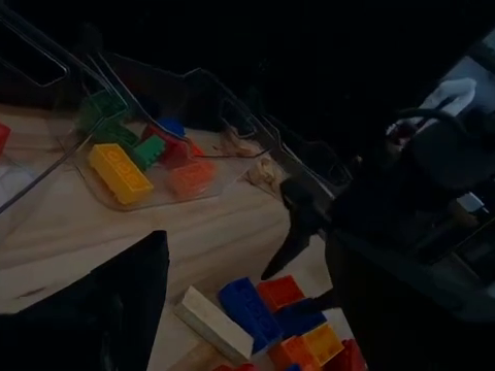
From the image, the width of the yellow brick @ <129, 184> is estimated at 3.5 centimetres.
The orange brick @ <281, 293> and the yellow brick @ <129, 184> are 20.1 centimetres apart.
The true length of the yellow brick @ <129, 184>, not its pixel size, is 7.1 centimetres.
Relative to the camera, the orange brick @ <281, 293> sits at a depth of 36.8 centimetres.
The camera depth at the blue block @ <243, 305> is 32.7 centimetres.
